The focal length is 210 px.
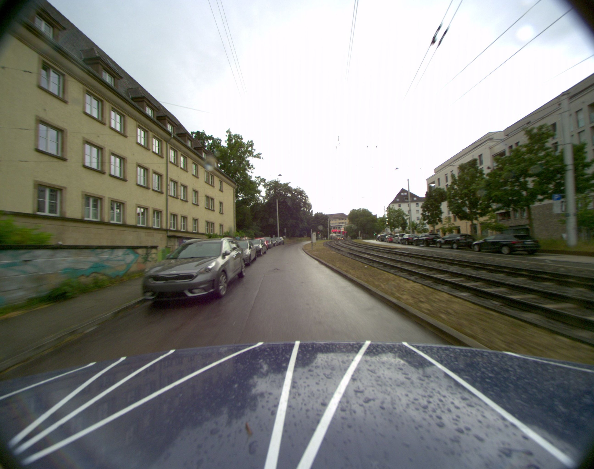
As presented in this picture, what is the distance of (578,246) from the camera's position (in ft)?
44.2

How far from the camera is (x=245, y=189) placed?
45.8 meters

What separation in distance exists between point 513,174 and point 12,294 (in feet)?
84.5

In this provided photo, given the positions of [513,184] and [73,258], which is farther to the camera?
[513,184]

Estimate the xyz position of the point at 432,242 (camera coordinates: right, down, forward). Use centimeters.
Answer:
(1586, 67, 2463)

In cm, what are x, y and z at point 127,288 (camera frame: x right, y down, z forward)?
(-553, 168, 676)

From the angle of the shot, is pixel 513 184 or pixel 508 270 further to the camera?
pixel 513 184

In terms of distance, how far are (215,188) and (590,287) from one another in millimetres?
36066

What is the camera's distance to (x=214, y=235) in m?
27.9

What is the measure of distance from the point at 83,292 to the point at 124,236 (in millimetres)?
14554

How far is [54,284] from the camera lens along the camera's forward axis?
16.4 feet

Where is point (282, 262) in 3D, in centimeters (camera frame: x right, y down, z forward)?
(-102, 164, 1343)

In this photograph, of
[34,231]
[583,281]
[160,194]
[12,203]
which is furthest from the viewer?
[160,194]

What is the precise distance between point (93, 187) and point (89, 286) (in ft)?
45.4

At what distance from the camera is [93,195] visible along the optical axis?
595 inches

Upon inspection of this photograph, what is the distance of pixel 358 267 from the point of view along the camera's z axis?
30.5 feet

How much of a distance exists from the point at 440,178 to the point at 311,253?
60333mm

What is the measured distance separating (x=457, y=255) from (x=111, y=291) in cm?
1831

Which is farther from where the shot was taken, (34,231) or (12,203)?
(12,203)

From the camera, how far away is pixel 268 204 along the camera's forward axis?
60.0 meters

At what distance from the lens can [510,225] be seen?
38232 millimetres

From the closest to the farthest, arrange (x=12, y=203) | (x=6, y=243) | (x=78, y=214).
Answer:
1. (x=6, y=243)
2. (x=12, y=203)
3. (x=78, y=214)

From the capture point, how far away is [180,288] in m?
4.63
